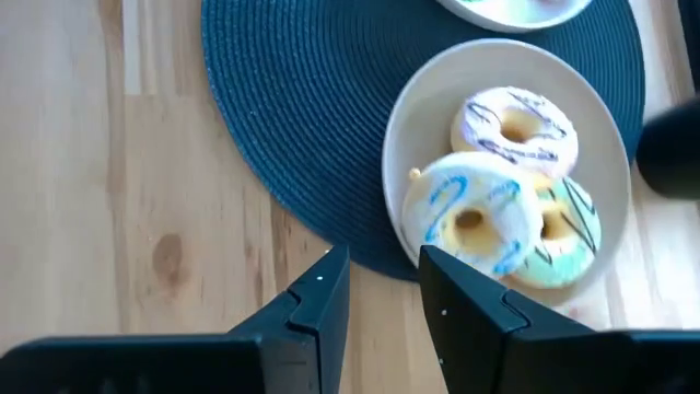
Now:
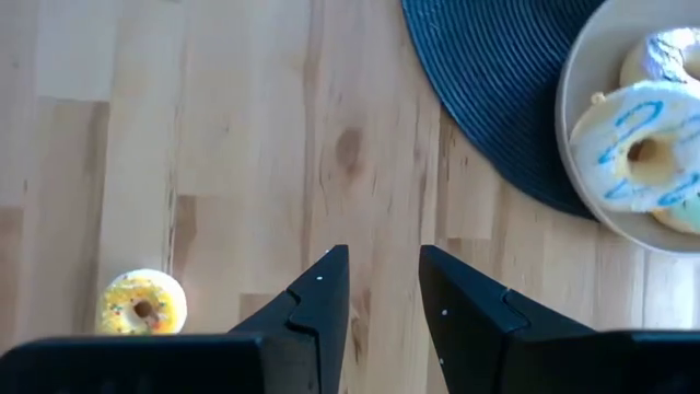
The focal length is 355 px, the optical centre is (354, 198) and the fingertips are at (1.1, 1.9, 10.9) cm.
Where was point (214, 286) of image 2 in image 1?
out of view
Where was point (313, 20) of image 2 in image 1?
[114, 125]
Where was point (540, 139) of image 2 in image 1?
[382, 213]
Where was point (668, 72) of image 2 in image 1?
[482, 138]
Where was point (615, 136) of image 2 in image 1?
[432, 214]
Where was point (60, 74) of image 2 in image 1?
out of view
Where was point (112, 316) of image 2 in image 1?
out of view
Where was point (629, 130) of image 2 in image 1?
[444, 207]
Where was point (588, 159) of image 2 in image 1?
[416, 238]
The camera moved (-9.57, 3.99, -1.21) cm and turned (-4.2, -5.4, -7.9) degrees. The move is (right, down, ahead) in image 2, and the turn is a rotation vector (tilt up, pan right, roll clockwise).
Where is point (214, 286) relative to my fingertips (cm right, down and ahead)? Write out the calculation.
Same point in image 1: out of view, so can't triangulate
Depth ≈ 23.5 cm
Right of the camera = (x − centre x) × depth ÷ focal length = (214 − 354) × 23.5 ÷ 355 = -9.3 cm
Down from the camera = (y − centre y) × depth ÷ focal length = (286 − 198) × 23.5 ÷ 355 = 5.8 cm
Offset = (right, down, depth) − fingertips = (-9.3, 5.8, 23.5) − (1.1, 1.9, 10.9) = (-10.4, 3.9, 12.6) cm
Between the fingers? no
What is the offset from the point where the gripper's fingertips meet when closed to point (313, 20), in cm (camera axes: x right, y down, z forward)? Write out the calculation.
Same point in image 1: (114, 125)
Lens distortion: small
Corrected for the turn = (114, 125) rotated by (4.2, 5.4, 7.9) degrees = (169, 73)
Shift in x = 169 − 313 = -144 px
Pixels from centre = 169 − 354 = -185 px
Depth = (focal length × move right − pixels from centre × move ahead) ÷ shift = (355 × (-9.57) − (-185) × (-1.21)) ÷ (-144) = (-3397.35 − 223.85) ÷ (-144) = -3621.2 ÷ (-144) = 25.1 cm
Right of the camera = (x − centre x) × depth ÷ focal length = (313 − 354) × 25.1 ÷ 355 = -2.9 cm
Down from the camera = (y − centre y) × depth ÷ focal length = (20 − 198) × 25.1 ÷ 355 = -12.6 cm
Offset = (right, down, depth) − fingertips = (-2.9, -12.6, 25.1) − (1.1, 1.9, 10.9) = (-4.0, -14.5, 14.2) cm
Between the fingers? no
